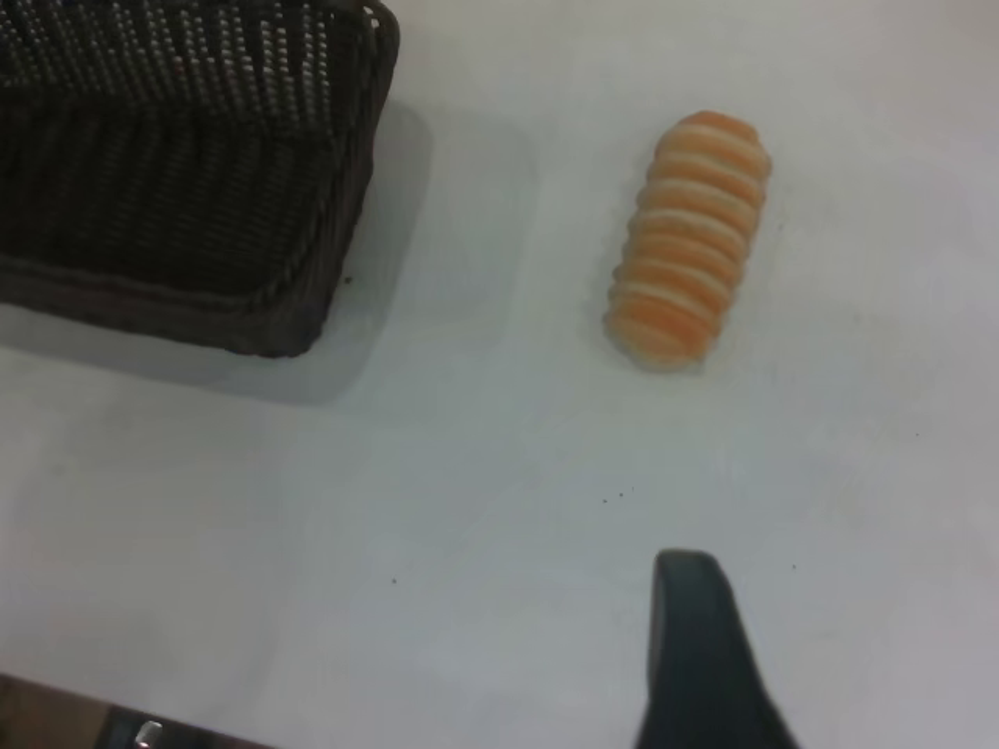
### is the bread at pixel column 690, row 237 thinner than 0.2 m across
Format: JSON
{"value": true}

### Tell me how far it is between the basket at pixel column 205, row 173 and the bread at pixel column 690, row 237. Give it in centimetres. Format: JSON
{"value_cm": 28.8}

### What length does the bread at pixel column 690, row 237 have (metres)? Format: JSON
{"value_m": 0.145}

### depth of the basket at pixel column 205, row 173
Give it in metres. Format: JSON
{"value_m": 0.566}

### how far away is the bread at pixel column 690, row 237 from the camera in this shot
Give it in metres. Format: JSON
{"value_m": 0.480}

